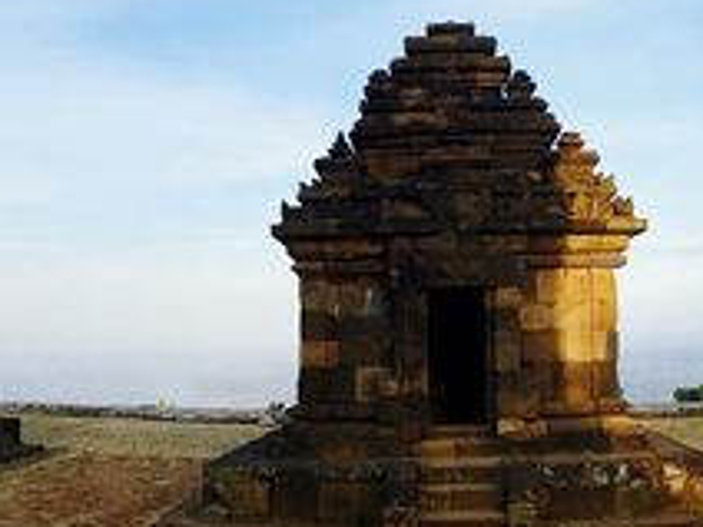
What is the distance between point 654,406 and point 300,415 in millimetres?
11599

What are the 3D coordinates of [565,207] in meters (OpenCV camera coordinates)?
(2.33, -0.61, 11.20)

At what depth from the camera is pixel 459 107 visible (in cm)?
1187

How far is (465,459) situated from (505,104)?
4017mm

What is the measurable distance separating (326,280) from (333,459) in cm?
194

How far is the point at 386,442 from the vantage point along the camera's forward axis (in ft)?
36.3

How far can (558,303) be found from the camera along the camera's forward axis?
37.0 ft

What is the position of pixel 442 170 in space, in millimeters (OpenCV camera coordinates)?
(1032, -1027, 11608)

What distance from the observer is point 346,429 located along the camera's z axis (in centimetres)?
1123

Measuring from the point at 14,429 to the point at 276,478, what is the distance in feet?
27.2

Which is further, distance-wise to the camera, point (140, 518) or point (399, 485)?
point (140, 518)

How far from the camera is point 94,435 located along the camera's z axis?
1979cm

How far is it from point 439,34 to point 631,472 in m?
5.59

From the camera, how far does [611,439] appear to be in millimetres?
11017

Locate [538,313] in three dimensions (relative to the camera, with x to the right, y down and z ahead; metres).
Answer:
(2.06, 0.54, 11.26)

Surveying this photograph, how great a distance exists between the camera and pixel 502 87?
12.1 metres

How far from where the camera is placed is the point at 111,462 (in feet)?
53.3

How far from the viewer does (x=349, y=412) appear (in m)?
11.3

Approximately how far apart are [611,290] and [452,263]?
1.89m
